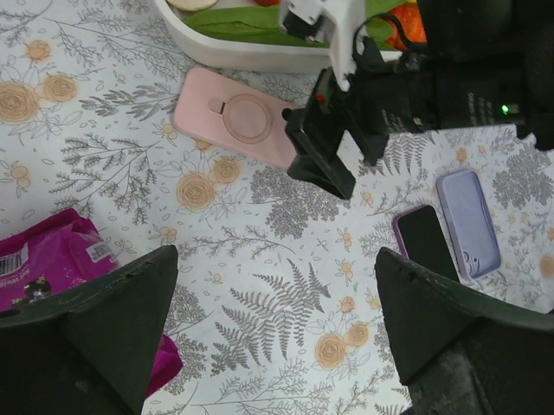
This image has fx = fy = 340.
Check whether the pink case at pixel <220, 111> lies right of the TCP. no
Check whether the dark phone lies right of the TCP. yes
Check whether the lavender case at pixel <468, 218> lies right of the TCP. yes
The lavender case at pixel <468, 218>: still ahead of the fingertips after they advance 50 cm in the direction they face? no
